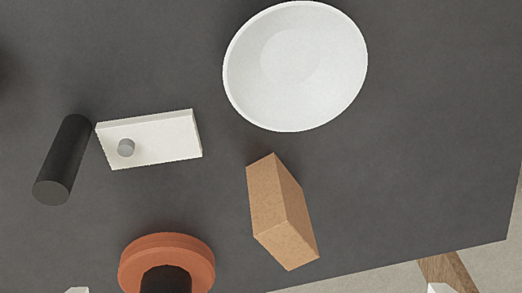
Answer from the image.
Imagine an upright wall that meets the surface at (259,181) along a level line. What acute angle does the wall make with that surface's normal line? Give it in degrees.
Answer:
About 90°.
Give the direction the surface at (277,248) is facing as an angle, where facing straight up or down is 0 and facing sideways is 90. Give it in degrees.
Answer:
About 0°.
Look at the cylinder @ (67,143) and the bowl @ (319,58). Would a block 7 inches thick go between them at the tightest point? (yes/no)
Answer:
No.
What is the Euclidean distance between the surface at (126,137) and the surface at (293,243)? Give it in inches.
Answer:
About 6 inches.
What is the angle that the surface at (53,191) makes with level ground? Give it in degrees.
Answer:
About 0°.
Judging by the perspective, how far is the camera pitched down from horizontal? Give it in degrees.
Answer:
About 52°.
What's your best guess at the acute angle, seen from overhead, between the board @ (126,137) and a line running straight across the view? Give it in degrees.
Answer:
About 6°.
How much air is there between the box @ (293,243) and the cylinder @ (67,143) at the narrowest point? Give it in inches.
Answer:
About 5 inches.
